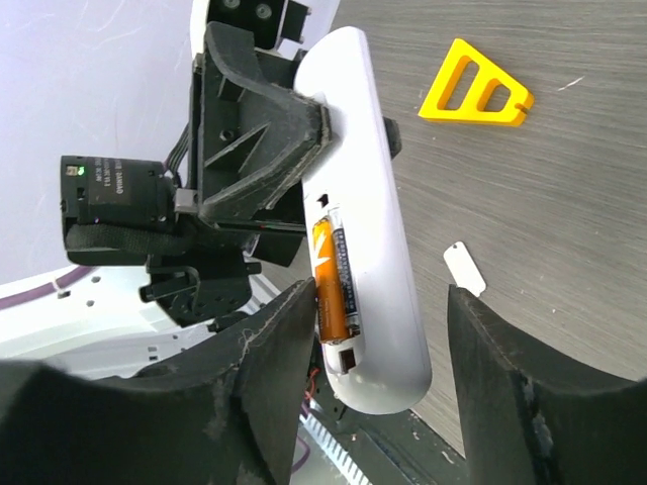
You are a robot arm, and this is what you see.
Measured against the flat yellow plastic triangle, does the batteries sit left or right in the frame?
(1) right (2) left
(2)
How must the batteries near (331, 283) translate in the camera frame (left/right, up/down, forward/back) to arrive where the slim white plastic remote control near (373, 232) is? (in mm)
right: 14 mm, up: 17 mm and back: 6 mm
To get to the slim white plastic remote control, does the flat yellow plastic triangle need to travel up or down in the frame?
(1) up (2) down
(2)
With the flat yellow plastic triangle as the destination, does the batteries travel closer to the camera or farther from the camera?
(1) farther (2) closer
(1)
